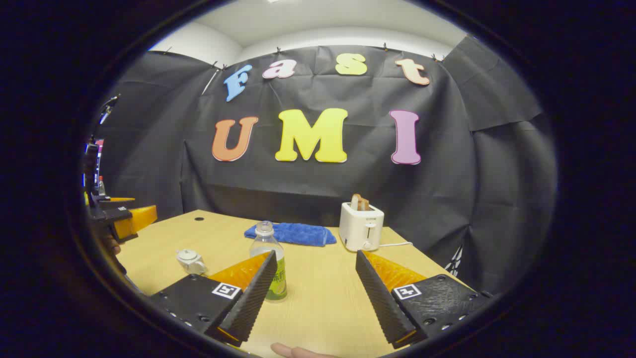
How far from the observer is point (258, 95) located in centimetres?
82.9

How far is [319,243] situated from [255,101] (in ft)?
3.243

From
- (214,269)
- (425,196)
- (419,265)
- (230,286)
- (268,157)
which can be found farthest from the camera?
(268,157)

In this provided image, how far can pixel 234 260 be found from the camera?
380 mm

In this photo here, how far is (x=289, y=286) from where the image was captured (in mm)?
303

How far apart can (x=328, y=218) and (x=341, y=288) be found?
479mm

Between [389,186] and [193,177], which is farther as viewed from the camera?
[193,177]

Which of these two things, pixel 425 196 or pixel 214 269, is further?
pixel 425 196

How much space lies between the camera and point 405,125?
0.645m

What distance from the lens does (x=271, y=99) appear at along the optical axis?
814 millimetres

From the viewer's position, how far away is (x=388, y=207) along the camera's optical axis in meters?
0.720

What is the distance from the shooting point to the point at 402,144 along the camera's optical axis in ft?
2.144

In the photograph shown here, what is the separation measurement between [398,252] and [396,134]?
1.922 ft

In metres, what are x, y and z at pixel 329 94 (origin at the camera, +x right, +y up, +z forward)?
(0.052, 0.562, 0.759)

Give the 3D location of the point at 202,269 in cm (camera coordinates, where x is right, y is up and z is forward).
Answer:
(-29.5, -24.8, 24.9)

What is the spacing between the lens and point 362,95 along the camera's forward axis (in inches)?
28.46

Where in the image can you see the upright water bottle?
(279, 278)

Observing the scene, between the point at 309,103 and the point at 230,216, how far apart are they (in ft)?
2.921
